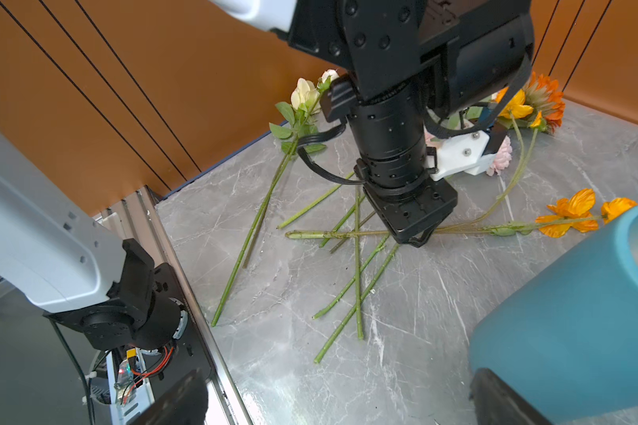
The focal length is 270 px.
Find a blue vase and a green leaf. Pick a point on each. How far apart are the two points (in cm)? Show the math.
Blue vase: pixel (590, 342), depth: about 14.2 cm
Green leaf: pixel (281, 132), depth: about 55.9 cm
Gap in the image plane: about 35.4 cm
Depth gap = 55.9 - 14.2 = 41.7 cm
Distance = sqrt(gap in the image plane^2 + depth gap^2) = sqrt(35.4^2 + 41.7^2) = 54.7 cm
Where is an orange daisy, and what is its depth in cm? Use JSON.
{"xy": [571, 208], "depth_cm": 34.9}
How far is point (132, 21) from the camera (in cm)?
40.6
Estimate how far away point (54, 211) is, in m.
0.208
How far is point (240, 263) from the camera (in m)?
0.412
